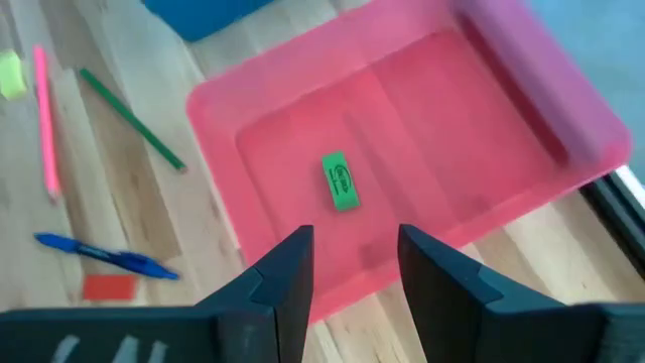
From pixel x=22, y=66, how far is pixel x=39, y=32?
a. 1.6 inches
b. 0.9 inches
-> a
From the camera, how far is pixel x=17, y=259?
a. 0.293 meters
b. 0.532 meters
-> a
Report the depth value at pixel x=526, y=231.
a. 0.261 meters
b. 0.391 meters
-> a
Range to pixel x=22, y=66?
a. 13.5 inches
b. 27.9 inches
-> a
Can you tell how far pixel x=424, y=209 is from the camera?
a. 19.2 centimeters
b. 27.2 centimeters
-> b
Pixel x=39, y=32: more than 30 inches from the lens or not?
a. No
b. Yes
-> a
